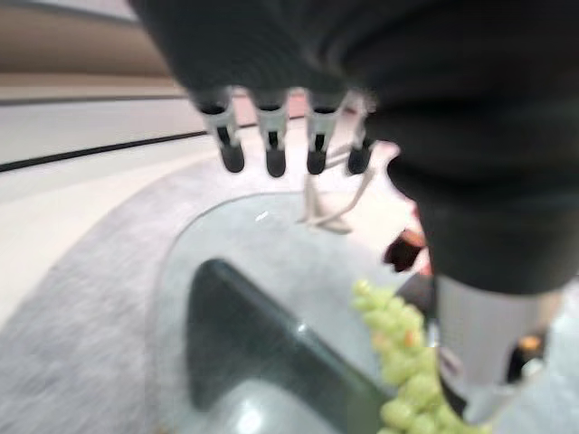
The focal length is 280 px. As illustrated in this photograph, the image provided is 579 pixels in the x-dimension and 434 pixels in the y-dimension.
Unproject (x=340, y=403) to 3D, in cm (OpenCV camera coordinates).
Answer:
(4.8, 18.4, 30.7)

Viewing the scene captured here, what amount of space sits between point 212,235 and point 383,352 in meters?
0.291

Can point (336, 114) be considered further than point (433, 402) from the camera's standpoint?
No

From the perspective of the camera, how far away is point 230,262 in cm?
41.8

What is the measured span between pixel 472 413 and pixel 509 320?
55mm

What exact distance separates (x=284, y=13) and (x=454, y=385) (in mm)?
125

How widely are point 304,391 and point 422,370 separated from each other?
126 millimetres

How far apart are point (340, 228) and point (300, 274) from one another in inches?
5.49

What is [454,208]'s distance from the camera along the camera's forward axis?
4.8 cm

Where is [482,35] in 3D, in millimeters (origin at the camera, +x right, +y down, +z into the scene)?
(20, -21, 30)

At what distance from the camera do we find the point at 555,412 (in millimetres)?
403

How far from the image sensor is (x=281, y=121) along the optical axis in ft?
0.479

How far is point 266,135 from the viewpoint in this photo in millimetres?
158

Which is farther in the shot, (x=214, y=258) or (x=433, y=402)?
(x=214, y=258)

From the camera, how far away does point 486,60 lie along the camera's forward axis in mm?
32

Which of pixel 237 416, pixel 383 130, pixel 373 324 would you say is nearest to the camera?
pixel 383 130

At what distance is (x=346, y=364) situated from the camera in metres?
0.347

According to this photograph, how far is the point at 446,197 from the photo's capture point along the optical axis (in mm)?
48

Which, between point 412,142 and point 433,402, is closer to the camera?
point 412,142

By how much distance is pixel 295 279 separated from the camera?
433 mm

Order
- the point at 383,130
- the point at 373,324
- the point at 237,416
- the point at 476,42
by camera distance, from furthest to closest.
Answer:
1. the point at 373,324
2. the point at 237,416
3. the point at 383,130
4. the point at 476,42

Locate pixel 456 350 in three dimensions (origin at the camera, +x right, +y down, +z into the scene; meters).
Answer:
(0.054, 0.039, 0.096)

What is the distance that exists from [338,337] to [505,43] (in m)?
0.383
